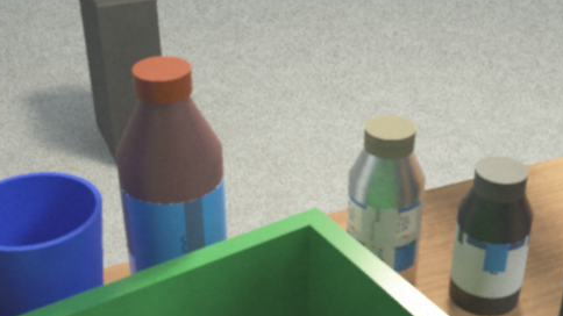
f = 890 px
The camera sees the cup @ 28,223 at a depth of 49cm.
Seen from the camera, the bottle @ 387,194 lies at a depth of 51cm.
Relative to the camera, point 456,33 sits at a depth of 250cm.
